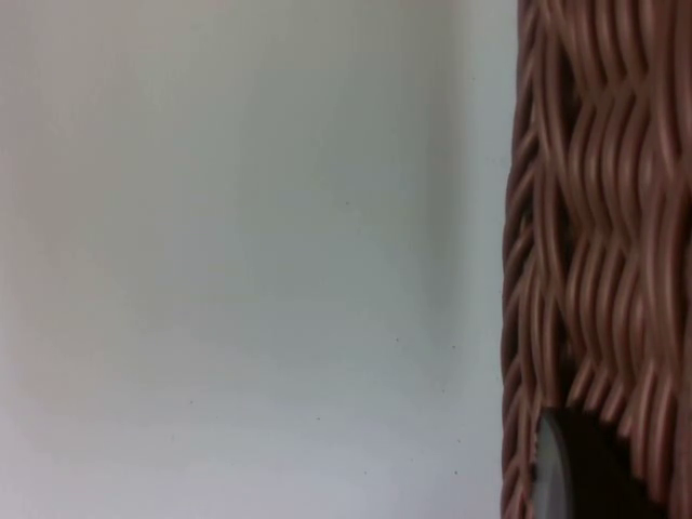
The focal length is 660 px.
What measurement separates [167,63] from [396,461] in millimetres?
221

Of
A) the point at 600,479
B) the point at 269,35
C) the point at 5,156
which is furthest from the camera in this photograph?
the point at 269,35

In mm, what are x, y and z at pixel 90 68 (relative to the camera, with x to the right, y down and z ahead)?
(-102, -80, 262)

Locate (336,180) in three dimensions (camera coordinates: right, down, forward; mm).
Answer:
(-6, -43, 315)

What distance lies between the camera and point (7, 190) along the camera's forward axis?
25.3cm

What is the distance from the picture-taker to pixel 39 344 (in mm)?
263

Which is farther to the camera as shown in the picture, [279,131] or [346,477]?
[346,477]

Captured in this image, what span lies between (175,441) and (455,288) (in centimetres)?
15.9

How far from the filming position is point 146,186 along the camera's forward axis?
0.276 meters

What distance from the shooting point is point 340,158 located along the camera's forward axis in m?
0.314

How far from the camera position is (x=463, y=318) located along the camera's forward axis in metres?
0.356

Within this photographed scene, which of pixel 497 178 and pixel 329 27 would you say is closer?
pixel 329 27

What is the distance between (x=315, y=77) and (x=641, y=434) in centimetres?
24.6

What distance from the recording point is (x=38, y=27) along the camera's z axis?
0.830ft

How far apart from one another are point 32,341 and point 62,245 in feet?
0.128

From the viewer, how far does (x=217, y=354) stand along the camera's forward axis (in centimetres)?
29.6

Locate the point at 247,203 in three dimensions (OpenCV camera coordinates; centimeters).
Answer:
(-4.6, -3.0, 29.6)

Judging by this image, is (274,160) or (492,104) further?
(492,104)

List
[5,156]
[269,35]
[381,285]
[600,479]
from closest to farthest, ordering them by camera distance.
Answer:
[600,479] → [5,156] → [269,35] → [381,285]

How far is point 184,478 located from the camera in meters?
0.295

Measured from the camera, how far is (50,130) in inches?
10.16

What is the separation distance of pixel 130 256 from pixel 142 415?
0.223 feet
